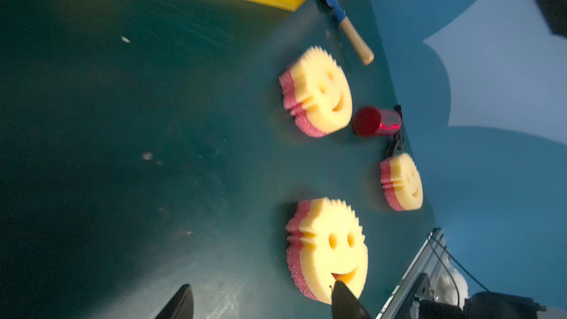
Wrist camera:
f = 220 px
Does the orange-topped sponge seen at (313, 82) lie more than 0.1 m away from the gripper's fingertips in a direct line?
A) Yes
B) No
A
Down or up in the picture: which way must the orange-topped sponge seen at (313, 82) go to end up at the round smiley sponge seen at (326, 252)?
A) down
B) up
A
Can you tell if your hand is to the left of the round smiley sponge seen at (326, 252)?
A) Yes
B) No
A
